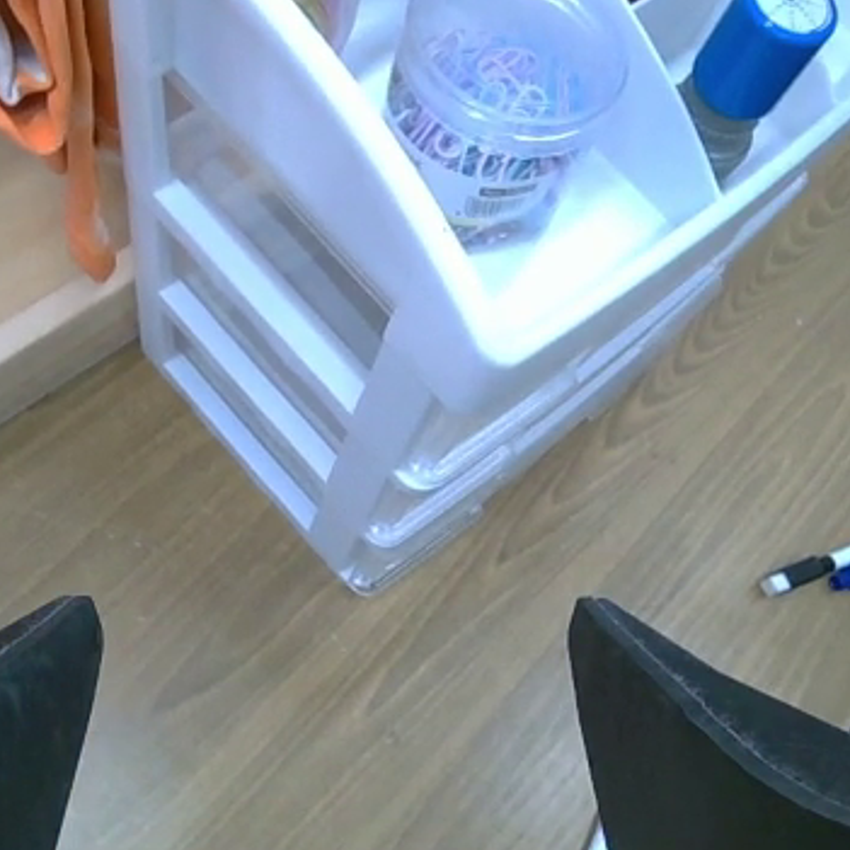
- In a top-bottom mirrored copy of this photo, which side shows the blue cap seen at (778, 23), left or right?
= right
- A puck slides from the blue cap seen at (778, 23) horizontally toward the left border of the image. Will it go over the image's central vertical line?
= yes
